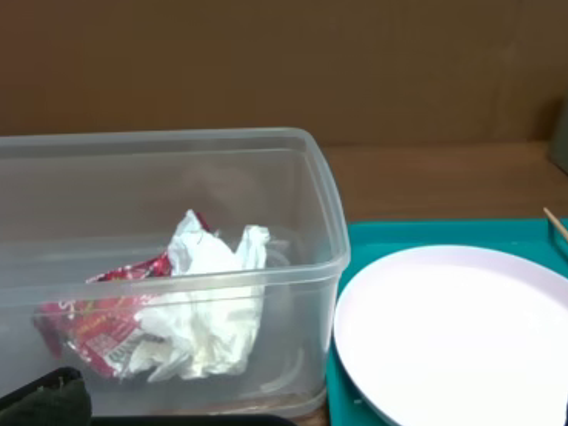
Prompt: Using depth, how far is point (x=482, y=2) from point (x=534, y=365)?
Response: about 41.3 cm

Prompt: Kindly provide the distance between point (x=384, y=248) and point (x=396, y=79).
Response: about 25.1 cm

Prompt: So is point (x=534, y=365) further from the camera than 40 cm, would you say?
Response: no

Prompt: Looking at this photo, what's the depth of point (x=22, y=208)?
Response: about 39.2 cm

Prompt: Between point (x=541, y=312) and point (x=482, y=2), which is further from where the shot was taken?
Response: point (x=482, y=2)

